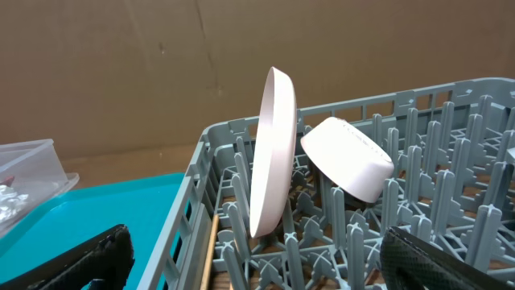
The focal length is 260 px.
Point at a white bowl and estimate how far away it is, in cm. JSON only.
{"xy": [272, 167], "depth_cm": 20.6}
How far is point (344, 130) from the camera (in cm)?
29.2
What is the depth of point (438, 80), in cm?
55.4
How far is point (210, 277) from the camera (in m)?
0.293
